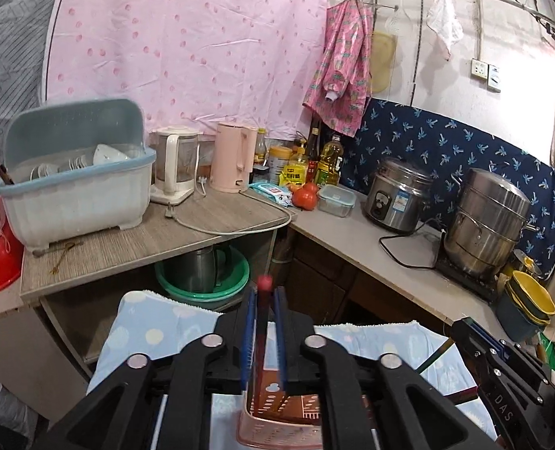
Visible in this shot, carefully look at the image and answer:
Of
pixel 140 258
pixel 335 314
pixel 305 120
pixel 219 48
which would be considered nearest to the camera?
pixel 140 258

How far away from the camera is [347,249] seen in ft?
2.389

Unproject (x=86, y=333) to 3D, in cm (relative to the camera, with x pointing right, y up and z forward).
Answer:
(-61.1, -34.9, 55.4)

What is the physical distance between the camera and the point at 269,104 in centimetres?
103.9

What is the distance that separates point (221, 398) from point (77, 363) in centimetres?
55.5

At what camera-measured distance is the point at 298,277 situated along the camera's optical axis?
101.6 cm

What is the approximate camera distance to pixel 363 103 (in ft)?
3.481

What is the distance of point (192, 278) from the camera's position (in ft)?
2.568

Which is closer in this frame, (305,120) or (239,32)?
(239,32)

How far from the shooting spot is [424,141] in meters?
0.941

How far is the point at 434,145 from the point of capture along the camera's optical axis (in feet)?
2.991

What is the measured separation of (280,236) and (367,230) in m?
0.344

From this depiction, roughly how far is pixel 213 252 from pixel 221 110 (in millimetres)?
537

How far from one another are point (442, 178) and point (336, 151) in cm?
52.3

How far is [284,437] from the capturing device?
20.6 centimetres

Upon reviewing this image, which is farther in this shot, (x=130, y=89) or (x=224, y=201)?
(x=224, y=201)

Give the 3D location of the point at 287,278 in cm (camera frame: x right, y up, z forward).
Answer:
(4.7, -23.5, 106.9)

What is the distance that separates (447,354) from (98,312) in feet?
3.370

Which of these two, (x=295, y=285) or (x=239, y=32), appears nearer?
(x=239, y=32)

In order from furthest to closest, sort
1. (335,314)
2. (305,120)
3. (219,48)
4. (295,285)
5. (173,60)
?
(305,120) → (295,285) → (335,314) → (219,48) → (173,60)

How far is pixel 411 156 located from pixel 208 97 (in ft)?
3.035

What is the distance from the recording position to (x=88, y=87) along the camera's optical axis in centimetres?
47.0

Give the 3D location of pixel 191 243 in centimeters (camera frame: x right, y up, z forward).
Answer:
(-20.0, -4.4, 55.1)
